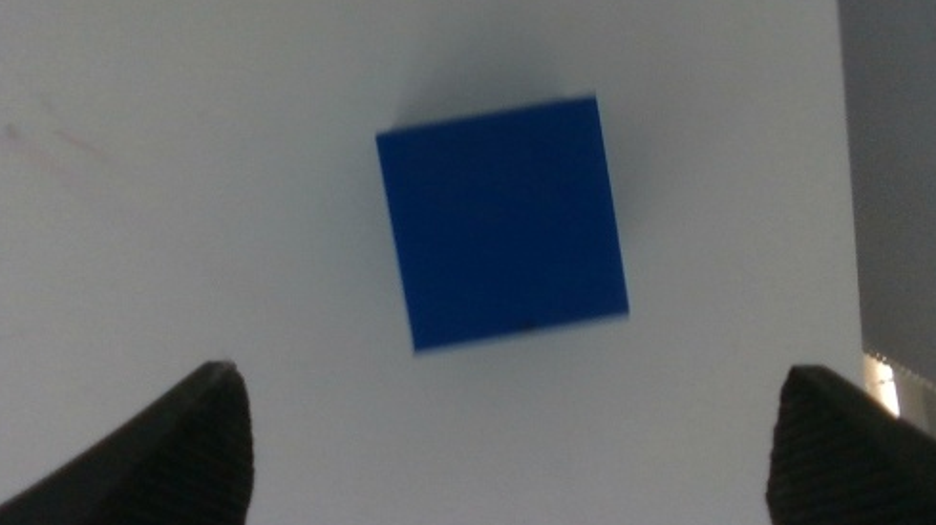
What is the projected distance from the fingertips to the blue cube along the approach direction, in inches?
about 2.9in

